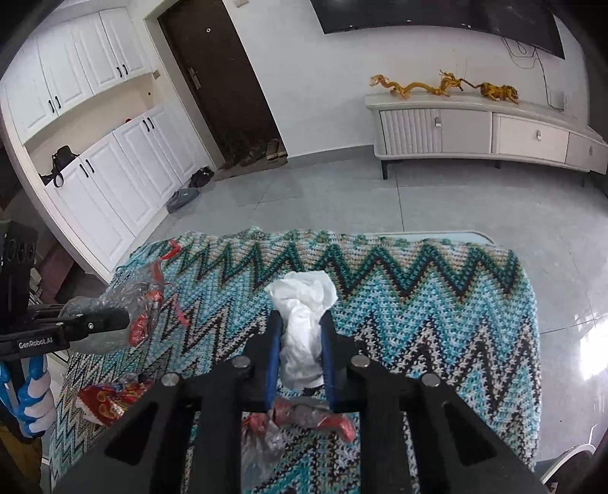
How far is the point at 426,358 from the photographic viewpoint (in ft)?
0.415

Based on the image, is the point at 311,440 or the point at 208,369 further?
the point at 208,369

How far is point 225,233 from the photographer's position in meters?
1.237

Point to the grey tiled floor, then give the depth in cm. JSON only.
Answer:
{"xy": [304, 198], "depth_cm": 122.0}

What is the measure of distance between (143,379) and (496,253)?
0.362 metres

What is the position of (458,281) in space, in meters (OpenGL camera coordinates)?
(0.123, -0.020, -0.152)

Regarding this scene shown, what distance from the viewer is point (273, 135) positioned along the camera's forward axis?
6.424ft

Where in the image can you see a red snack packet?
[110, 403]

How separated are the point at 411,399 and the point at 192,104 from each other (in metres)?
2.539

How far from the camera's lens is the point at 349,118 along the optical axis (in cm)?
116.6

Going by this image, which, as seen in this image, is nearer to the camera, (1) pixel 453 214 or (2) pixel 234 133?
(1) pixel 453 214

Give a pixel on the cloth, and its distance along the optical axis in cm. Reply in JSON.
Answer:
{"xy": [437, 304], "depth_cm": 14.8}

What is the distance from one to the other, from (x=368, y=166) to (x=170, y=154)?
173.0 centimetres

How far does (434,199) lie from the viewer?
0.902 meters

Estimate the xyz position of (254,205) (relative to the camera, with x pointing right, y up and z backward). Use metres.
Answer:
(-0.280, 0.302, -1.352)

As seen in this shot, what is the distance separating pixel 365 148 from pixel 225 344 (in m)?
1.402

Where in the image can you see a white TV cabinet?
(494,133)

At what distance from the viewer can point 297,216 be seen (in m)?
1.120

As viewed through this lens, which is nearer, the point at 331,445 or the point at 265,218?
the point at 331,445

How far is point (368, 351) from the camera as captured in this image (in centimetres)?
14.5

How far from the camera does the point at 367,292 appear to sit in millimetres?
174

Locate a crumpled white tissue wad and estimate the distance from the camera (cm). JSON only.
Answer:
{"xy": [304, 319], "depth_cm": 10.2}
